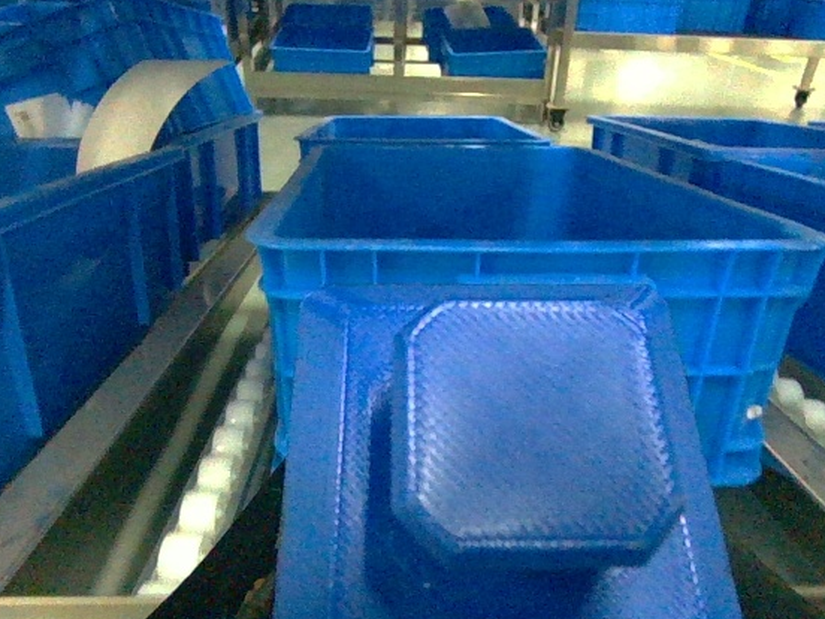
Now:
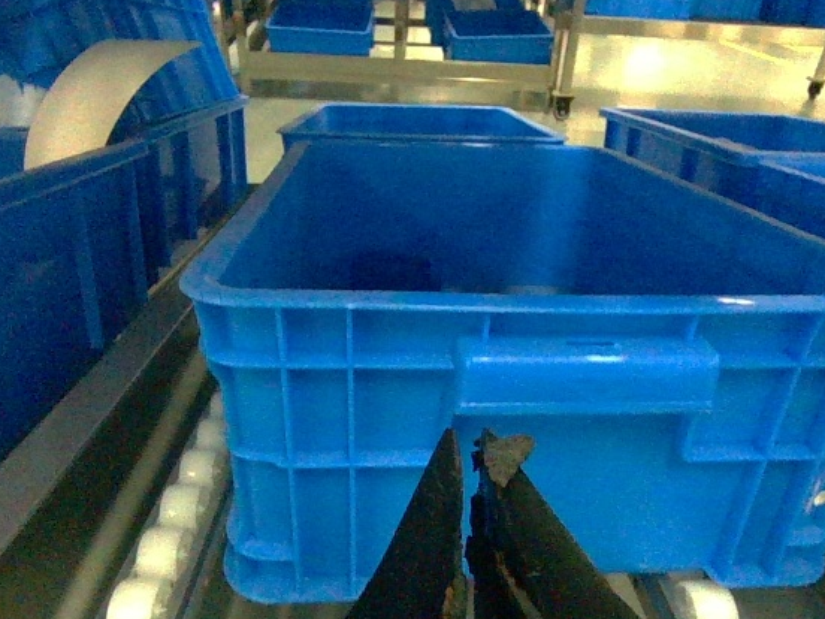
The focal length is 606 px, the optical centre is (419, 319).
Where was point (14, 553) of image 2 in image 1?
[103, 467]
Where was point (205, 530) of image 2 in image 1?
[251, 459]
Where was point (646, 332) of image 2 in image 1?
[600, 269]
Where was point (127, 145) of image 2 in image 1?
[168, 150]
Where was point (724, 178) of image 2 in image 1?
[694, 172]
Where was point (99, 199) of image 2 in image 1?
[146, 196]
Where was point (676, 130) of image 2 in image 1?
[652, 132]
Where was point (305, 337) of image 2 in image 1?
[340, 275]
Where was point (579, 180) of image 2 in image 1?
[561, 172]
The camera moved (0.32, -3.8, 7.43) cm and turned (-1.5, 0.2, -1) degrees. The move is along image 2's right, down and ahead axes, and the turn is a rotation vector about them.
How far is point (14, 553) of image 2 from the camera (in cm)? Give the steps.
In image 1: (103, 467)
Lens distortion: small
Corrected for the turn = (103, 467) rotated by (1.5, -0.2, 1) degrees = (100, 445)
Disparity in y = 445 - 553 = -108 px
Pixels from centre = 445 - 319 = 126 px
Depth = (focal length · move down - pixels from centre · move ahead) / disparity = (606 · (-3.8) - 126 · 7.43) / (-108) = (-2302.8 - 936.18) / (-108) = -3238.98 / (-108) = 30.0 cm
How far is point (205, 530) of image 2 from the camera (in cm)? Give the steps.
In image 1: (251, 459)
Lens distortion: small
Corrected for the turn = (251, 459) rotated by (1.5, -0.2, 1) degrees = (247, 440)
Disparity in y = 440 - 530 = -90 px
Pixels from centre = 440 - 319 = 121 px
Depth = (focal length · move down - pixels from centre · move ahead) / disparity = (606 · (-3.8) - 121 · 7.43) / (-90) = (-2302.8 - 899.03) / (-90) = -3201.83 / (-90) = 35.6 cm
